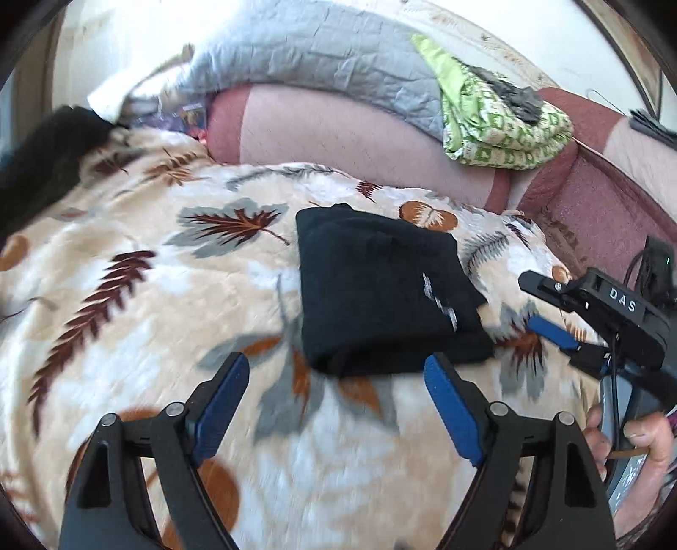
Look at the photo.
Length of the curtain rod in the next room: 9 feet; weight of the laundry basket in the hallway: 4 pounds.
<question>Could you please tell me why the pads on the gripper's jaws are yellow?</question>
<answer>The pads are actually blue.</answer>
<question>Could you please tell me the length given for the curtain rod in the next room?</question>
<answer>The curtain rod in the next room is given as 9 feet long.</answer>
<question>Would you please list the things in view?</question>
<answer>In view are a folded black cloth item, a leaf-patterned blanket, a grey quilted cover, a green-and-white patterned cloth, a pink sofa-like seat, a black gripper with blue pads, and part of a hand.</answer>
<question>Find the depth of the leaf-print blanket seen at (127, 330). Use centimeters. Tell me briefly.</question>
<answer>Somewhere near 16.5 centimeters.</answer>
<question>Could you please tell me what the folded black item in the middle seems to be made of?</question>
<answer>It seems to be made of soft fabric.</answer>
